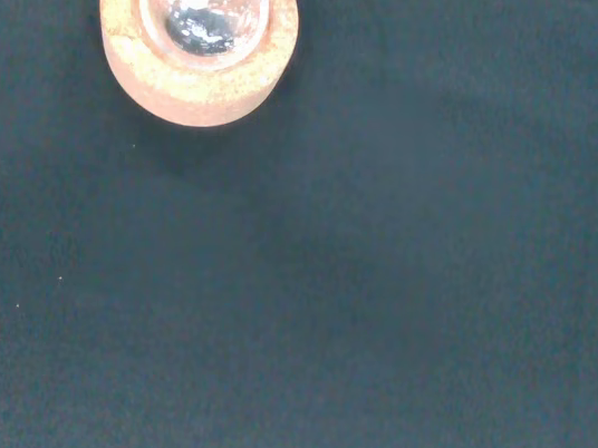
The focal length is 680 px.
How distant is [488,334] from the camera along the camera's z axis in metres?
0.31

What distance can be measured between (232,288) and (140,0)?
121mm

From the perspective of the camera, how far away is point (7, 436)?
10.16 inches

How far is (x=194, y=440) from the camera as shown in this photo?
27.4cm

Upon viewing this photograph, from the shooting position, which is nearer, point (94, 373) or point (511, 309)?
point (94, 373)

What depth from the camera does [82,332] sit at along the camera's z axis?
0.27 meters

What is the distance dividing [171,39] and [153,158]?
5.1cm

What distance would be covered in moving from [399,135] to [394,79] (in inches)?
1.07

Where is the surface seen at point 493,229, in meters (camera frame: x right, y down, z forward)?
(0.091, 0.002, 0.321)

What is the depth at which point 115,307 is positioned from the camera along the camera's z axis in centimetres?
27.5

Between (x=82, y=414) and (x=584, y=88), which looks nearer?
(x=82, y=414)

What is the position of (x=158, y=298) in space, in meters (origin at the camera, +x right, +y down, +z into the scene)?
(-0.057, 0.030, 0.279)

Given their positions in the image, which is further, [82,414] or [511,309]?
[511,309]

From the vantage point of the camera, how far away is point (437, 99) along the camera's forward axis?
0.32 m

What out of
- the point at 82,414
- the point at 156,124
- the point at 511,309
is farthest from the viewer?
the point at 511,309

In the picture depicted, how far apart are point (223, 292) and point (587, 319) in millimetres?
173

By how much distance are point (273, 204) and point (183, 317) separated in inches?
2.43

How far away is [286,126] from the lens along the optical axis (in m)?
0.30

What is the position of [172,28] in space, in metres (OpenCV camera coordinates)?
(-0.049, -0.076, 0.263)

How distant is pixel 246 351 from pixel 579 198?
179 mm

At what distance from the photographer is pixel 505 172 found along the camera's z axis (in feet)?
1.07

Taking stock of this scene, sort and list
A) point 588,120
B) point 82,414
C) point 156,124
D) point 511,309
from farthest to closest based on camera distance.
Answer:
point 588,120 > point 511,309 > point 156,124 > point 82,414

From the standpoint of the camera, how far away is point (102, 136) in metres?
0.28
